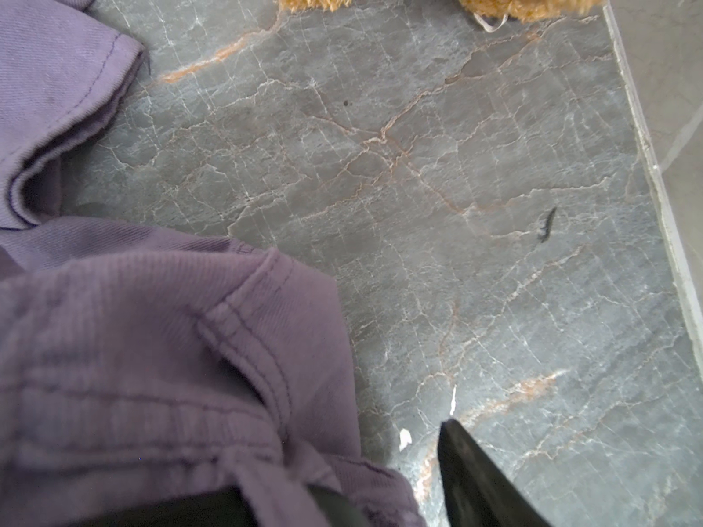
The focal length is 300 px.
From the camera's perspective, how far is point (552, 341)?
17.2 cm

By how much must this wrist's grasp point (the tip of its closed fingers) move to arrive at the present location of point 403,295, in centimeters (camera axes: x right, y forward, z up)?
(2.8, 7.6, 3.3)

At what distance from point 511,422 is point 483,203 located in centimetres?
11.9

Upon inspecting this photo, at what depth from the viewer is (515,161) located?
18.3cm

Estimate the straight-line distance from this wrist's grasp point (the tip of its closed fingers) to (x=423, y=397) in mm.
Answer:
82

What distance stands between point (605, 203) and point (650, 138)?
55mm

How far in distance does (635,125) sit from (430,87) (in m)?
0.137

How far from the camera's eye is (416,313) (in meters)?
0.170

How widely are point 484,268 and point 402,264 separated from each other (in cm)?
5.0

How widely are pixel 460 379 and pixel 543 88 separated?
0.591ft

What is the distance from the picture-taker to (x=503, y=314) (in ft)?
0.566

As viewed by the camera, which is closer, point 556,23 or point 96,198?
point 96,198

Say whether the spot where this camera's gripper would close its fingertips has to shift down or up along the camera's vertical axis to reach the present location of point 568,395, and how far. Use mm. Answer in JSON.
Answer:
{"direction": "down", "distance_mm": 21}

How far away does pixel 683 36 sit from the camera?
0.689 ft

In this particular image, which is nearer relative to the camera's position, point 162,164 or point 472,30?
point 162,164

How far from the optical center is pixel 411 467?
161 mm

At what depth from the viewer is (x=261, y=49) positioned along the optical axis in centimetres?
18.3

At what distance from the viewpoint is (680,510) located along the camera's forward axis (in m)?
0.165

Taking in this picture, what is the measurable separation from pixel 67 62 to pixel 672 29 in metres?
0.399

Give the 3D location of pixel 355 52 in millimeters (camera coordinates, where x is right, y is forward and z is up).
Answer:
(3, 186, 124)

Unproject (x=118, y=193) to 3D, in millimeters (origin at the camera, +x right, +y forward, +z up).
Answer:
(-131, 169, 37)

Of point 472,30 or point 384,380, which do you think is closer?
point 384,380

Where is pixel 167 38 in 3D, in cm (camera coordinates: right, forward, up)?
(-11.1, 18.1, 12.7)

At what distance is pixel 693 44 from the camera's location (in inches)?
8.15

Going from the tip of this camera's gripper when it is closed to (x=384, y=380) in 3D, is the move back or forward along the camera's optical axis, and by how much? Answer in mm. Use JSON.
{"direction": "forward", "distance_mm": 70}
